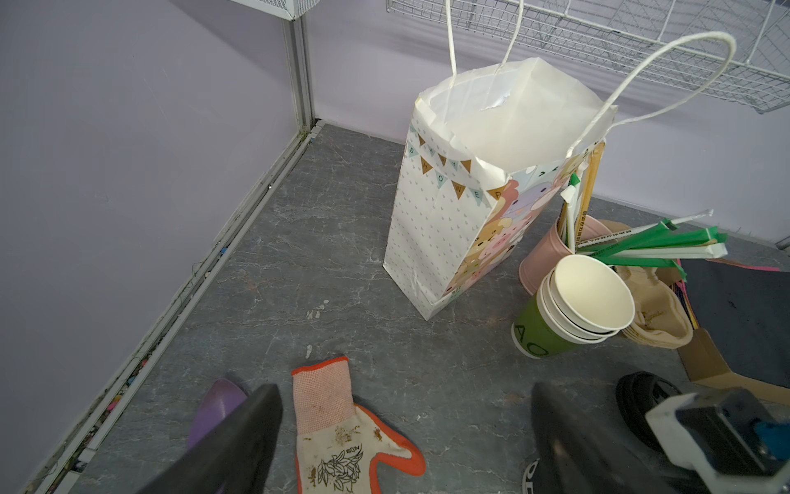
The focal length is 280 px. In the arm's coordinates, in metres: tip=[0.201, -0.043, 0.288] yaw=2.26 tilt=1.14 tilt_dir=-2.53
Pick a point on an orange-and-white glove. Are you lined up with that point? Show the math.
Orange-and-white glove: at (344, 439)
Going straight down, the gripper lands at: (358, 450)
Error right in the image ≈ -0.016 m
Error up in the image ≈ 0.008 m
Image right, in the arm's axes = (cos(yaw), sin(yaw)) = (cos(2.26), sin(2.26)) = (-0.636, 0.772)
Image up, in the arm's axes = (-sin(yaw), cos(yaw)) = (-0.772, -0.636)
Move = error right × image right + error up × image up = -0.016 × (-0.636, 0.772) + 0.008 × (-0.772, -0.636) = (0.004, -0.017) m
Target = tip + move = (0.201, -0.043) + (0.004, -0.017) = (0.205, -0.060) m
Length of the move = √(0.004² + (-0.017)²) = 0.017 m
Lined up (within 0.02 m)? 0.017 < 0.02, so yes
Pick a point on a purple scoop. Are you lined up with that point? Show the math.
Purple scoop: at (223, 397)
Going straight down, the gripper lands at: (358, 450)
Error right in the image ≈ -0.156 m
Error up in the image ≈ 0.045 m
Image right, in the arm's axes = (cos(yaw), sin(yaw)) = (cos(2.26), sin(2.26)) = (-0.636, 0.772)
Image up, in the arm's axes = (-sin(yaw), cos(yaw)) = (-0.772, -0.636)
Move = error right × image right + error up × image up = -0.156 × (-0.636, 0.772) + 0.045 × (-0.772, -0.636) = (0.064, -0.149) m
Target = tip + move = (0.201, -0.043) + (0.064, -0.149) = (0.265, -0.192) m
Length of the move = √(0.064² + (-0.149)²) = 0.162 m
Lined up (within 0.02 m)? 0.162 ≥ 0.02, so no
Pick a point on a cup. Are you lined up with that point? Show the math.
Cup: at (549, 251)
Going straight down, the gripper lands at: (358, 450)
Error right in the image ≈ 0.256 m
Error up in the image ≈ 0.224 m
Image right, in the arm's axes = (cos(yaw), sin(yaw)) = (cos(2.26), sin(2.26)) = (-0.636, 0.772)
Image up, in the arm's axes = (-sin(yaw), cos(yaw)) = (-0.772, -0.636)
Move = error right × image right + error up × image up = 0.256 × (-0.636, 0.772) + 0.224 × (-0.772, -0.636) = (-0.336, 0.055) m
Target = tip + move = (0.201, -0.043) + (-0.336, 0.055) = (-0.135, 0.012) m
Length of the move = √((-0.336)² + 0.055²) = 0.340 m
Lined up (within 0.02 m)? 0.340 ≥ 0.02, so no
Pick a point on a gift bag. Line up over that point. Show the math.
Gift bag: at (508, 124)
Going straight down, the gripper lands at: (358, 450)
Error right in the image ≈ 0.175 m
Error up in the image ≈ 0.355 m
Image right, in the arm's axes = (cos(yaw), sin(yaw)) = (cos(2.26), sin(2.26)) = (-0.636, 0.772)
Image up, in the arm's axes = (-sin(yaw), cos(yaw)) = (-0.772, -0.636)
Move = error right × image right + error up × image up = 0.175 × (-0.636, 0.772) + 0.355 × (-0.772, -0.636) = (-0.385, -0.091) m
Target = tip + move = (0.201, -0.043) + (-0.385, -0.091) = (-0.184, -0.134) m
Length of the move = √((-0.385)² + (-0.091)²) = 0.396 m
Lined up to begin with (within 0.02 m)? 0.396 ≥ 0.02, so no
